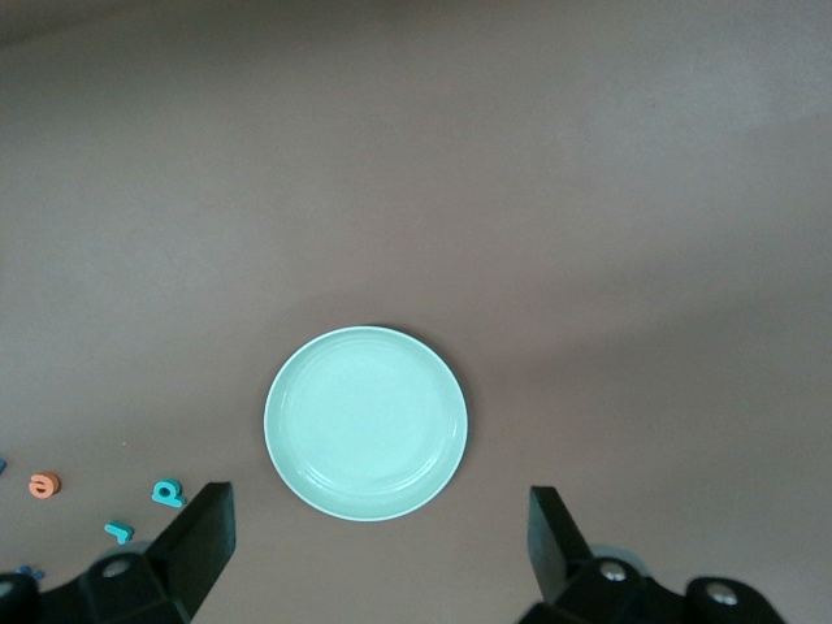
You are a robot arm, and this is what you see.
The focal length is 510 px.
Side to side, the width of the plate at <368, 416> is about 199 millimeters.
